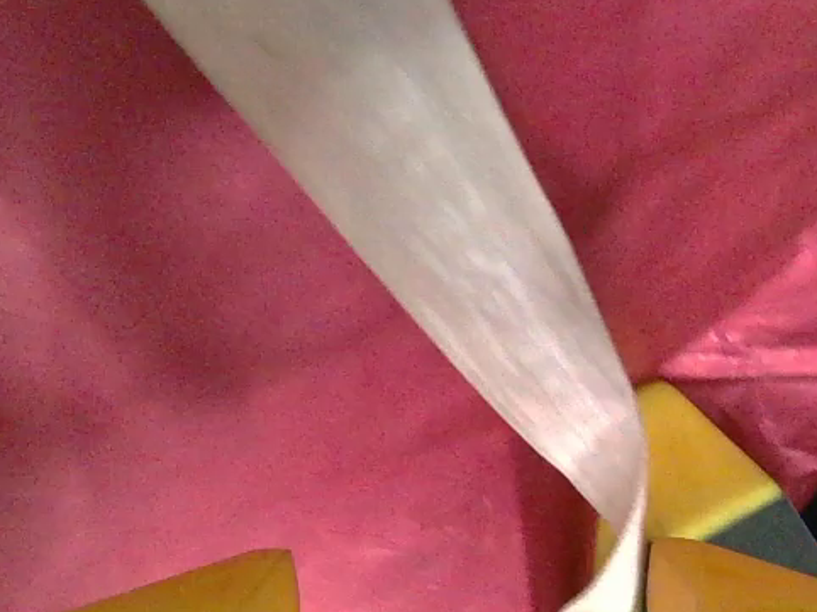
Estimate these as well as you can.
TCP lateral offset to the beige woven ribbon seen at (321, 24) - left by 1.5 centimeters
